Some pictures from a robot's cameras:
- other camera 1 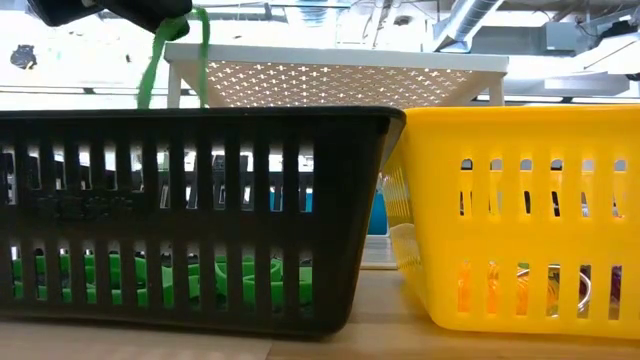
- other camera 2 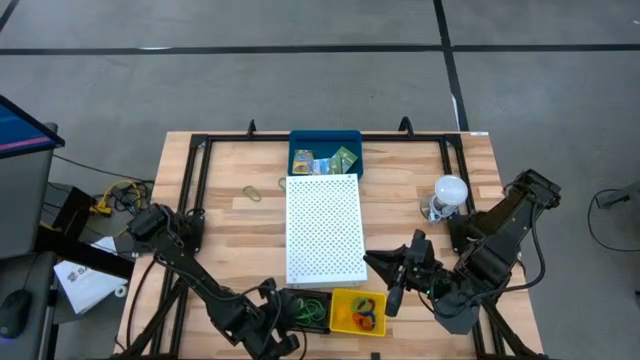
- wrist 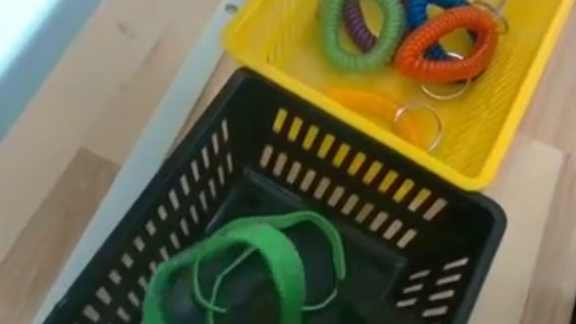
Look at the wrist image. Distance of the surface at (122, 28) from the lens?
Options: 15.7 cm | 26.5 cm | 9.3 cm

26.5 cm

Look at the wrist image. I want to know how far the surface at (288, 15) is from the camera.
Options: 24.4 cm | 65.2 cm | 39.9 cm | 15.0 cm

24.4 cm

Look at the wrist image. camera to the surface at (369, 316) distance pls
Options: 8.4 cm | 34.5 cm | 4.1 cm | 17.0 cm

8.4 cm

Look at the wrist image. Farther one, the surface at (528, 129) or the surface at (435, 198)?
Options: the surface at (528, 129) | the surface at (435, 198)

the surface at (528, 129)

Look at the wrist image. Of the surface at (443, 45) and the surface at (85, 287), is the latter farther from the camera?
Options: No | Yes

No

